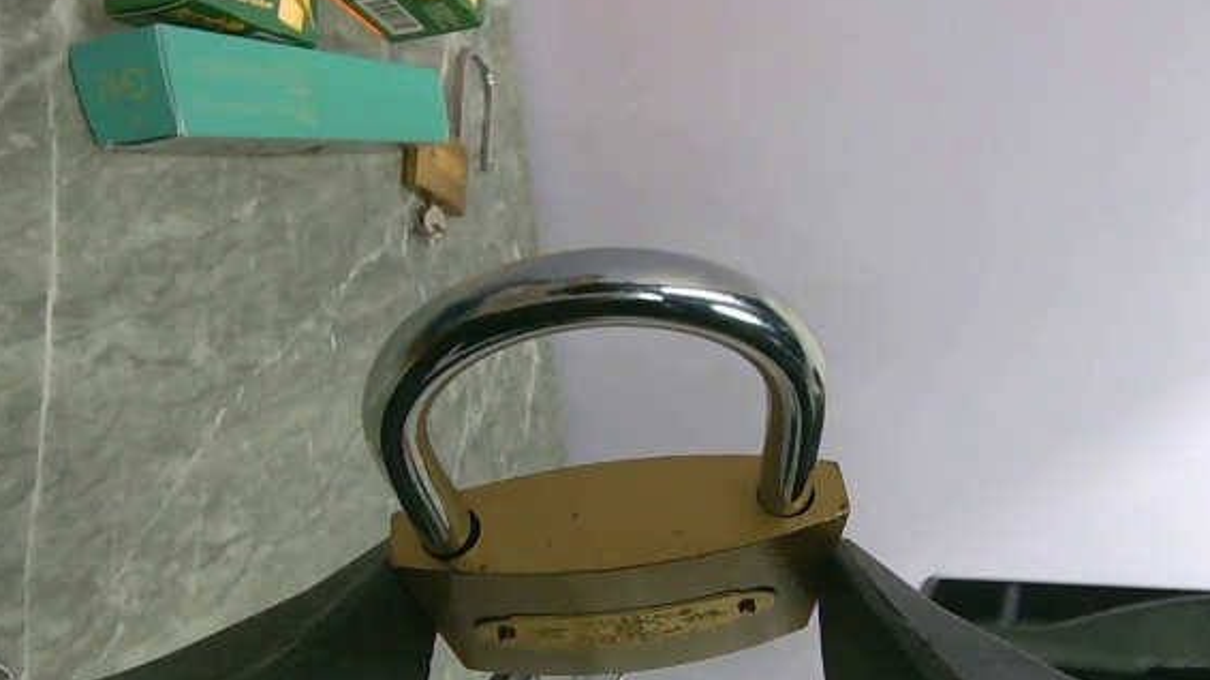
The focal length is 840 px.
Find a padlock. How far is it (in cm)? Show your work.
Pixel: (631, 563)
Edges: (398, 498), (821, 422)
Size in pixels = sqrt((821 - 398)^2 + (498 - 422)^2) = 430 px
Physical size ≈ 5.3 cm
Depth = focal length * physical size / size in pixels = 840 * 5.3 / 430 = 10.4 cm
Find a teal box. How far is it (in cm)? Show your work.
Pixel: (169, 90)
Edges: (258, 150), (260, 43)
Size in pixels = sqrt((260 - 258)^2 + (150 - 43)^2) = 107 px
Physical size ≈ 4.4 cm
Depth = focal length * physical size / size in pixels = 840 * 4.4 / 107 = 34.5 cm
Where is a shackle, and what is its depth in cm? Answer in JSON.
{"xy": [554, 294], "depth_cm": 8.0}
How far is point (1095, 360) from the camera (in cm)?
62.7
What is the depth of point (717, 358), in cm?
72.4
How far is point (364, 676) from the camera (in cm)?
10.5
